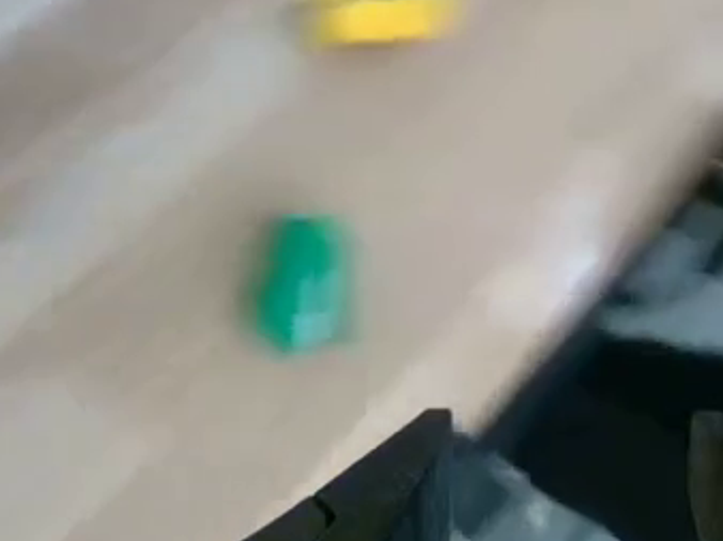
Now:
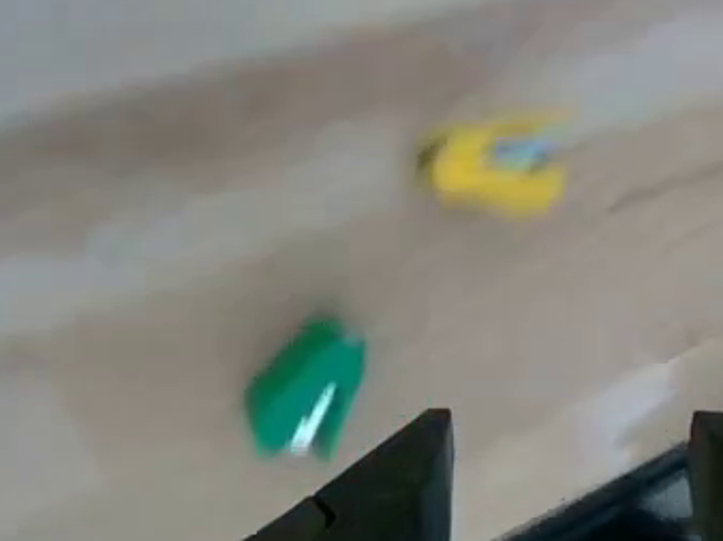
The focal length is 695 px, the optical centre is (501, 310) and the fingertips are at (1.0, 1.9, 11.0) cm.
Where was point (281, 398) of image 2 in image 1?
[279, 298]
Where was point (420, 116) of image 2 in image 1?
out of view
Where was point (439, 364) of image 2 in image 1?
[414, 214]
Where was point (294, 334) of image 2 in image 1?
[271, 232]
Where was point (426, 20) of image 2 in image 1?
out of view
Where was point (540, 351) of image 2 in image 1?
[490, 174]
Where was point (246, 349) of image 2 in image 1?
[229, 268]
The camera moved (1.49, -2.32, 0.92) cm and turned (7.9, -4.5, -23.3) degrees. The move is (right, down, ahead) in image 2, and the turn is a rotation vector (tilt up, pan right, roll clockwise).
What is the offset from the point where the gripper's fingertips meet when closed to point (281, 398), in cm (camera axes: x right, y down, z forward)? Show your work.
Match in image 1: (279, 298)
Lens distortion: small
With the camera's turn undone = (279, 298) rotated by (-7.9, 4.5, 23.3) degrees = (340, 316)
Shift in y = 316 - 398 = -82 px
Pixels from centre = 316 - 310 = 6 px
Depth = (focal length * move down - pixels from centre * move ahead) / shift = (695 * (-2.32) - 6 * 0.92) / (-82) = (-1612.4 - 5.52) / (-82) = -1617.92 / (-82) = 19.7 cm
Right of the camera = (x - centre x) * depth / focal length = (281 - 501) * 19.7 / 695 = -6.2 cm
Down from the camera = (y - centre y) * depth / focal length = (398 - 310) * 19.7 / 695 = 2.5 cm
From the fingertips = (right, down, depth) - fingertips = (-6.2, 2.5, 19.7) - (1.0, 1.9, 11.0) = (-7.2, 0.6, 8.7) cm
Between the fingers? no
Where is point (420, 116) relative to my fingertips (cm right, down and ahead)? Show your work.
Match in image 1: out of view, so can't triangulate
Estimated depth ~ 19.1 cm
Right of the camera = (x - centre x) * depth / focal length = (420 - 501) * 19.1 / 695 = -2.2 cm
Down from the camera = (y - centre y) * depth / focal length = (116 - 310) * 19.1 / 695 = -5.3 cm
From the fingertips = (right, down, depth) - fingertips = (-2.2, -5.3, 19.1) - (1.0, 1.9, 11.0) = (-3.2, -7.2, 8.1) cm
Between the fingers? no
